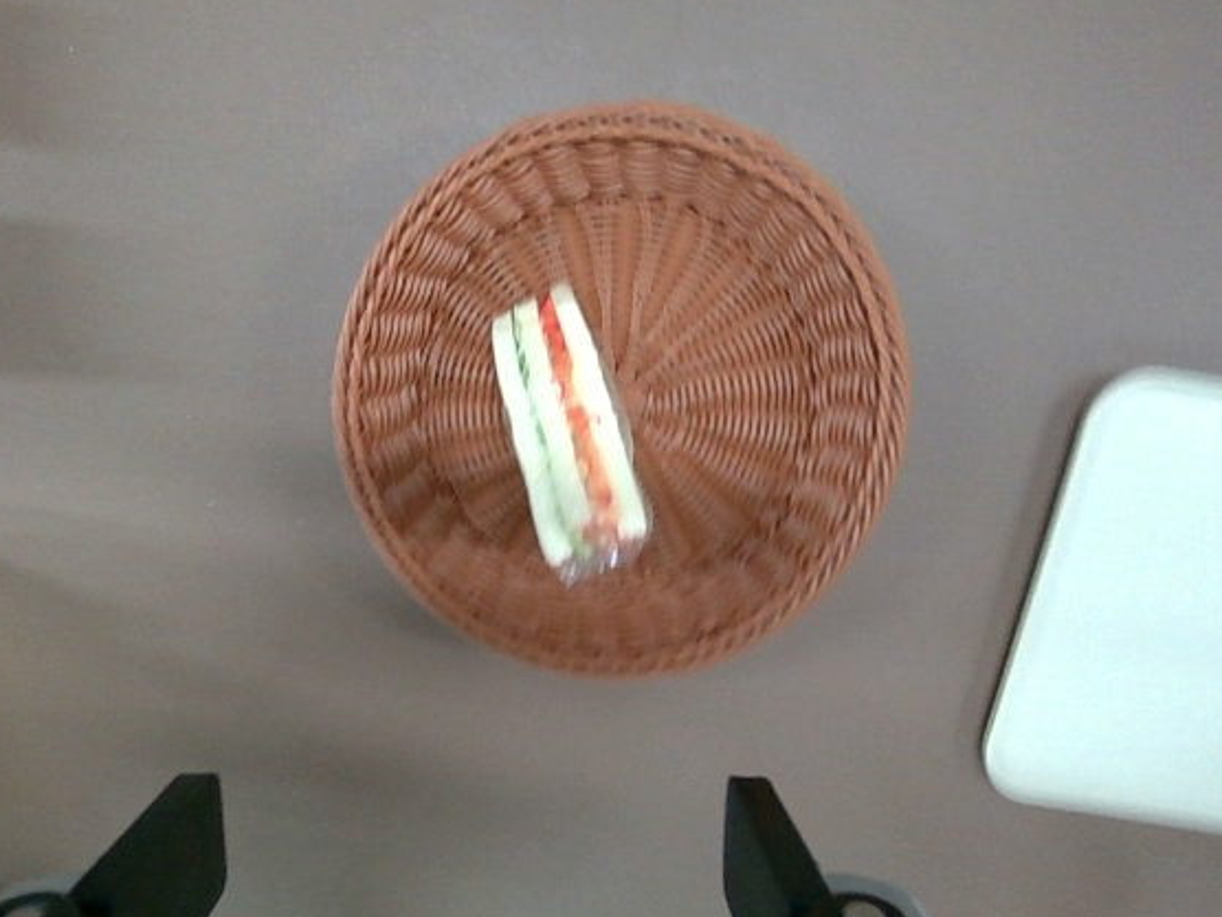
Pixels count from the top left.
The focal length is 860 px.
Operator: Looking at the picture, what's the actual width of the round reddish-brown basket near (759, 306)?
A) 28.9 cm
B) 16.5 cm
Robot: A) 28.9 cm
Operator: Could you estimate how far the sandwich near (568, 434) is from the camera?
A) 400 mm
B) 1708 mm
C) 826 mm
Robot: A) 400 mm
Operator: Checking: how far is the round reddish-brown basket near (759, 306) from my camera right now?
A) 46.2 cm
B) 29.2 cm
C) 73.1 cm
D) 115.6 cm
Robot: A) 46.2 cm
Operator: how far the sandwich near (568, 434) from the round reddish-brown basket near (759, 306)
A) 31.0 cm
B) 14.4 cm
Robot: B) 14.4 cm
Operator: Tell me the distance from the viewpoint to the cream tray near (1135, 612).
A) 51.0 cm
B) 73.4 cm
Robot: A) 51.0 cm
